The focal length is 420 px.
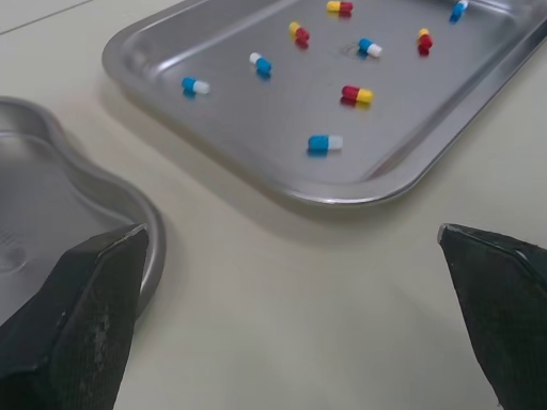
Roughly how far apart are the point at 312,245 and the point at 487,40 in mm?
232

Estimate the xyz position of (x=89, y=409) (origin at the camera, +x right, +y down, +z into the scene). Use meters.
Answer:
(-0.029, 0.033, 0.066)

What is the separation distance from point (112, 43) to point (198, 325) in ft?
0.62

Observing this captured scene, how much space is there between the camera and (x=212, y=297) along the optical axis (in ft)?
0.57

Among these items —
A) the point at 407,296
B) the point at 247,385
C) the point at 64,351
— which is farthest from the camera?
the point at 407,296

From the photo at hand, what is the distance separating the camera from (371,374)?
0.15 meters

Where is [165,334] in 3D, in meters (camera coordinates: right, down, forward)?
(-0.042, 0.050, 0.163)

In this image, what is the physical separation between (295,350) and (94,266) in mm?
107

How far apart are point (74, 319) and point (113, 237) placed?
27 mm

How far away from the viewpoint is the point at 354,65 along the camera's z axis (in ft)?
0.94

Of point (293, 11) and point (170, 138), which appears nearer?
point (170, 138)

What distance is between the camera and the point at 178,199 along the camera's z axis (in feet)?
0.68

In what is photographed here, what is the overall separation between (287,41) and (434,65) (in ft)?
0.34

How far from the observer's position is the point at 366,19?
0.33 meters

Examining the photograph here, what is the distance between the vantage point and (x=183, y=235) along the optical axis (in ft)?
0.63

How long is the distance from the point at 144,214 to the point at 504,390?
0.469 feet

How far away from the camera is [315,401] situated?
0.488 ft

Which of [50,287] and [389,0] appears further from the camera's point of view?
[389,0]

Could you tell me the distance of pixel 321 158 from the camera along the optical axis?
227 millimetres

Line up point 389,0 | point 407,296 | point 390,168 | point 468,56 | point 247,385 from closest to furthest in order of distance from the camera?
point 247,385
point 407,296
point 390,168
point 468,56
point 389,0

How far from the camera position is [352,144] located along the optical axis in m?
0.23

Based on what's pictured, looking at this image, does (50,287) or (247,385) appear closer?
(50,287)

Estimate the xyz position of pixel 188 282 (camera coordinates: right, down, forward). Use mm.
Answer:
(-36, 33, 177)
